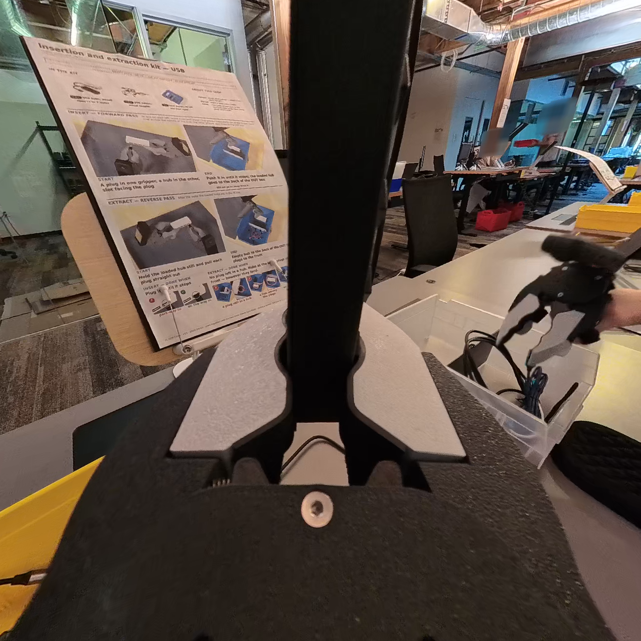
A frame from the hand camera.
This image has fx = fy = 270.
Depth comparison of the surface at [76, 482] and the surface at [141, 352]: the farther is the surface at [141, 352].
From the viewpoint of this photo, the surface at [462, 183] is 434 centimeters away.
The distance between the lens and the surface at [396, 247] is 365 centimeters.
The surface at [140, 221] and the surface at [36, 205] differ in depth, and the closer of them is the surface at [140, 221].
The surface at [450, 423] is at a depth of 7 centimeters.
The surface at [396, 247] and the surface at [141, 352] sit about 367 centimeters from each other.
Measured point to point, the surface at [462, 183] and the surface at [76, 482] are 535 centimeters apart.
